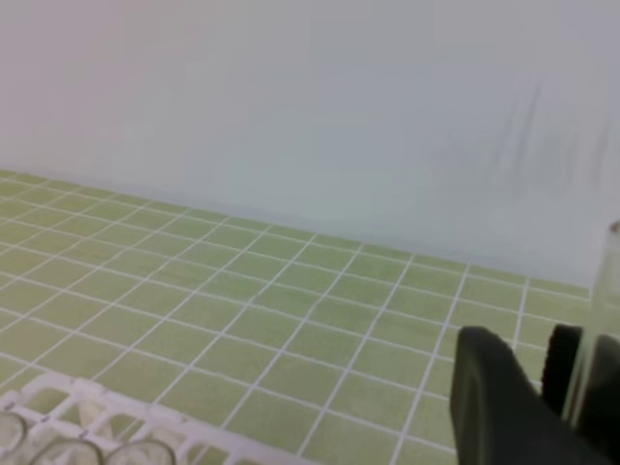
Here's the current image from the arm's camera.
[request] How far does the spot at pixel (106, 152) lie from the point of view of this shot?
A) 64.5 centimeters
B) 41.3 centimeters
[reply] A) 64.5 centimeters
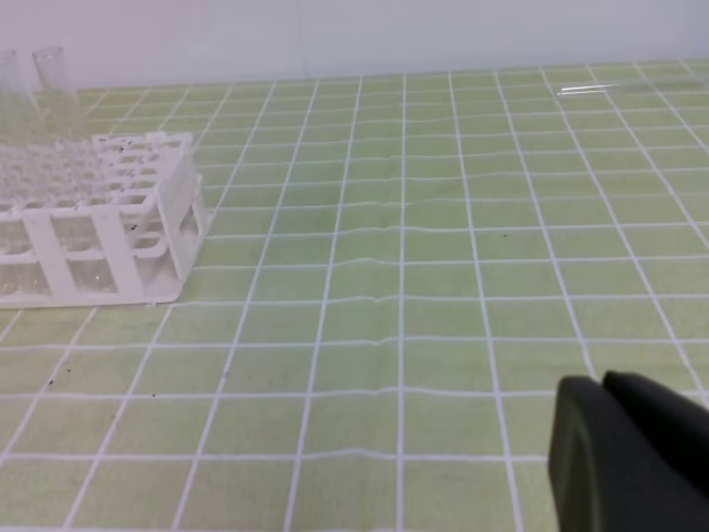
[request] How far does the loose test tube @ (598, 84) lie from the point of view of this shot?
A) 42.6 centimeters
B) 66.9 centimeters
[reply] B) 66.9 centimeters
